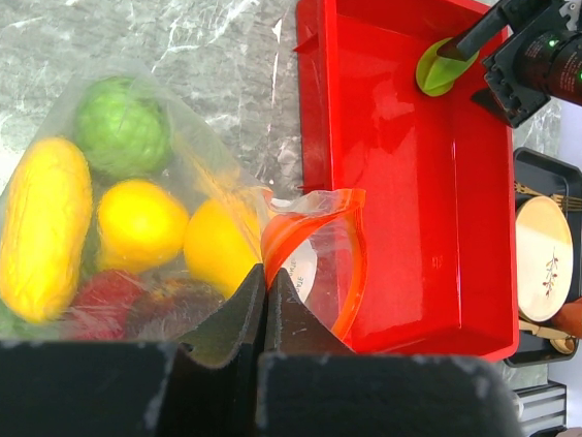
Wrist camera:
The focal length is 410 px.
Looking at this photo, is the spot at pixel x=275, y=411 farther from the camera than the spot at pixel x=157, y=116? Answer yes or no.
No

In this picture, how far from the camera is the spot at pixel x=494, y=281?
52.7 centimetres

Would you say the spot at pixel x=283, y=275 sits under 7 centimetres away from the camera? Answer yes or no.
No

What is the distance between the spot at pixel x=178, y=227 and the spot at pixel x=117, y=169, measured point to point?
6.3 centimetres

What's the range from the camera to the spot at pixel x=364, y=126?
48.4 centimetres

